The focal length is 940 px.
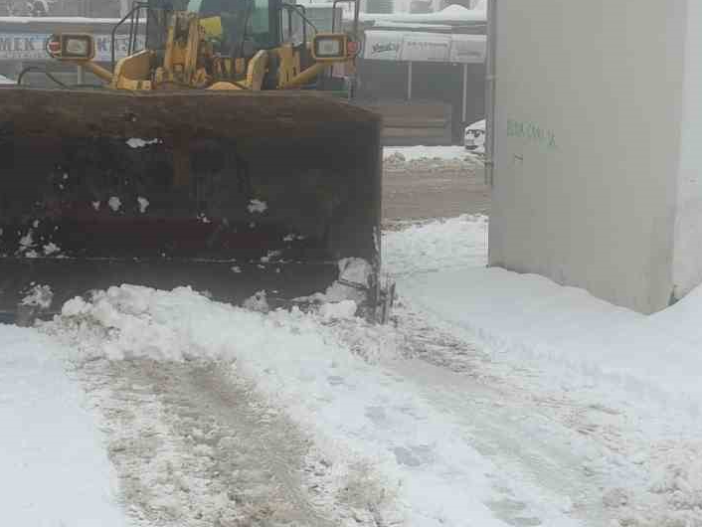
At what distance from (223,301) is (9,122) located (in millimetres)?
1680

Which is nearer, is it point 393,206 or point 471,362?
point 471,362

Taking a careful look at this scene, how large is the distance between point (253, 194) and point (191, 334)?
4.26 ft

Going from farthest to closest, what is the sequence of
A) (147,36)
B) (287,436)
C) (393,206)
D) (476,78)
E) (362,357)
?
(476,78), (393,206), (147,36), (362,357), (287,436)

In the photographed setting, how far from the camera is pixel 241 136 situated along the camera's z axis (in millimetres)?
5561

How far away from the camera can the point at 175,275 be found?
214 inches

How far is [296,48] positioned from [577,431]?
13.5ft

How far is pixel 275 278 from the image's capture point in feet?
17.9

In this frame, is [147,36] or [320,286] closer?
[320,286]

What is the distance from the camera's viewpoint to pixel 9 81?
14723 millimetres

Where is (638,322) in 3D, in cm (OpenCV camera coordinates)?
(152, 30, 535)

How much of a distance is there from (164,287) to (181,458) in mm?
2218

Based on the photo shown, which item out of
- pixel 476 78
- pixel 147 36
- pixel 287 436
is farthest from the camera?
pixel 476 78

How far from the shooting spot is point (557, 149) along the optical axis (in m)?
6.78

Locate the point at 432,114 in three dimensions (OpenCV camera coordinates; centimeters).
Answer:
(160, -300, 1909)

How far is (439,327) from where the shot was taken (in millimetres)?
5723

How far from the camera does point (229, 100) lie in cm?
513

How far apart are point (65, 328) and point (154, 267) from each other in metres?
0.75

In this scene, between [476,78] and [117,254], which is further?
[476,78]

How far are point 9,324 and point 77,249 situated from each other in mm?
780

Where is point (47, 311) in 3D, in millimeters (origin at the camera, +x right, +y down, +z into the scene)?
(-1712, 277, 5173)

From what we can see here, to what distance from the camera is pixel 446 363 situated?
480 centimetres

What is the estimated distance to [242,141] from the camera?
5.58m
